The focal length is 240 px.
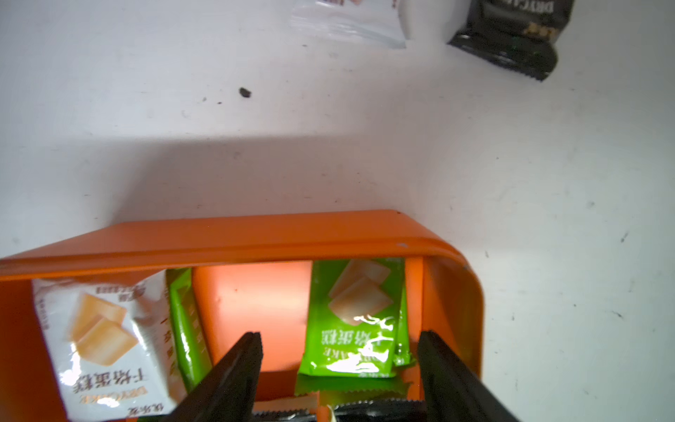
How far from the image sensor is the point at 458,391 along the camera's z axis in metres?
0.066

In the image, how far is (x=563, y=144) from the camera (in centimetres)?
13.3

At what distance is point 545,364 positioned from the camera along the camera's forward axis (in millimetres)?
157

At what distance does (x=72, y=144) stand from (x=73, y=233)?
4.4cm

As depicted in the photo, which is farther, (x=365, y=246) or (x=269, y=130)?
(x=269, y=130)

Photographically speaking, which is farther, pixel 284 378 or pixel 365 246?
pixel 284 378

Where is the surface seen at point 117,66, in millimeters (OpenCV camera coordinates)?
(-106, -64, 114)

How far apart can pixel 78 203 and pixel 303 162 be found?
4.72 inches

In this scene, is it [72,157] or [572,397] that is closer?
[72,157]

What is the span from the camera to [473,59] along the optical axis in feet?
0.405

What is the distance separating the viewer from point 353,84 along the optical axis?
122mm

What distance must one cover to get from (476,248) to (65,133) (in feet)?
0.744

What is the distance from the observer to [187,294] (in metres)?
0.129

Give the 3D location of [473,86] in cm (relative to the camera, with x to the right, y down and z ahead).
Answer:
(7.2, -6.1, 12.6)

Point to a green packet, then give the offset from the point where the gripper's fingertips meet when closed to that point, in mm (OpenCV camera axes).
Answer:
(350,318), offset (6, 0, 22)

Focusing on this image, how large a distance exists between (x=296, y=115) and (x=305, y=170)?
27 millimetres

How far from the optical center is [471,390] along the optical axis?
0.212 feet

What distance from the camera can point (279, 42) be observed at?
0.116m
